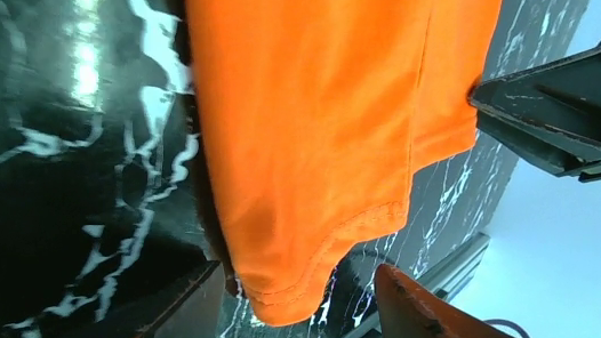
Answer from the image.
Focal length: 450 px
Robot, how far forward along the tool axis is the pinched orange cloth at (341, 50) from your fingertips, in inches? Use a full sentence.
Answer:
Moving straight along its axis, the tool tip reaches the level of the pinched orange cloth at (341, 50) after 1.9 in.
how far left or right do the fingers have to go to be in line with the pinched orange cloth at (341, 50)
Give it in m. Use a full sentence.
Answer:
Taken left-right from the claw, the pinched orange cloth at (341, 50) is located 0.014 m right.
